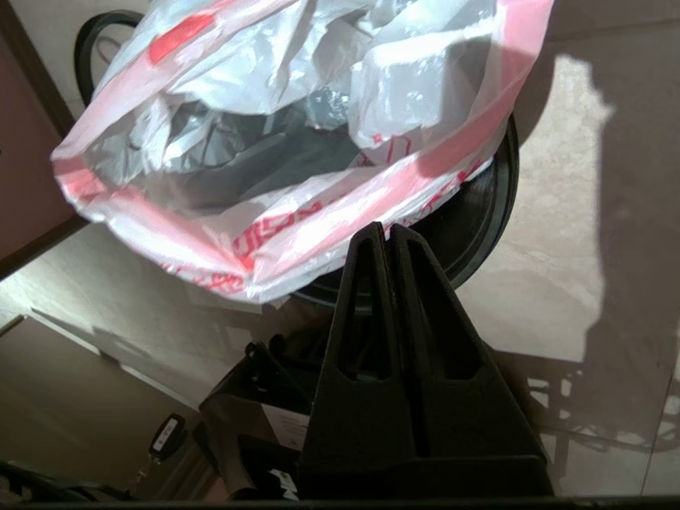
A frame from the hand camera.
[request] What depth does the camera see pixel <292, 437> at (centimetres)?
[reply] 57.7
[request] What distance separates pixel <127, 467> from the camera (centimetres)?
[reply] 108.5
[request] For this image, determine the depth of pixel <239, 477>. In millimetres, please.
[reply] 726
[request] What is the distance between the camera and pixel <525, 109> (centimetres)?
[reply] 48.4
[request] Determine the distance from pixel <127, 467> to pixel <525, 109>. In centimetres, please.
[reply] 113.5
